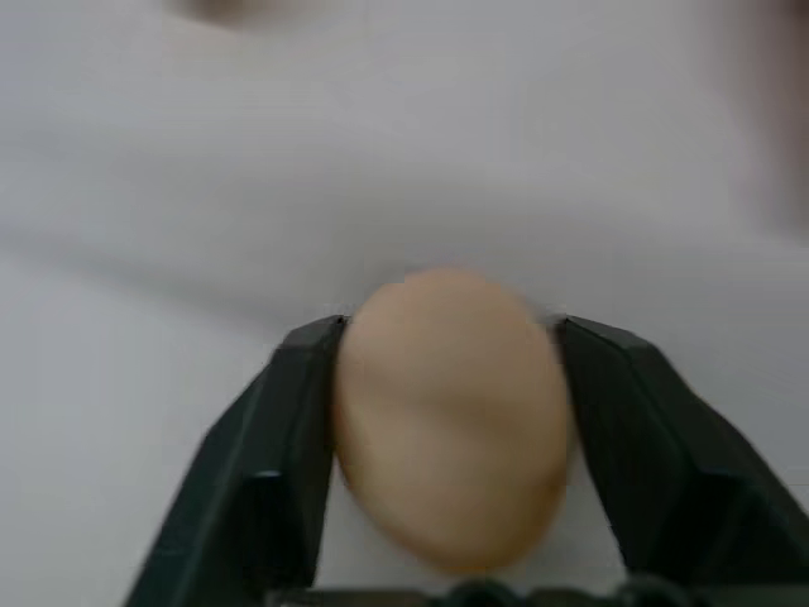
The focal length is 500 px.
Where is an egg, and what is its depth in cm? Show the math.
Position in the image: (453, 410)
Endpoints: (452, 269), (452, 572)
Size in pixels = 572 - 269 = 303 px
Physical size ≈ 4.9 cm
Depth = focal length * physical size / size in pixels = 500 * 4.9 / 303 = 8.1 cm
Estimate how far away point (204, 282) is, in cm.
10.5
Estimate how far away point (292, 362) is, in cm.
7.7
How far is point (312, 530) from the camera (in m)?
0.069
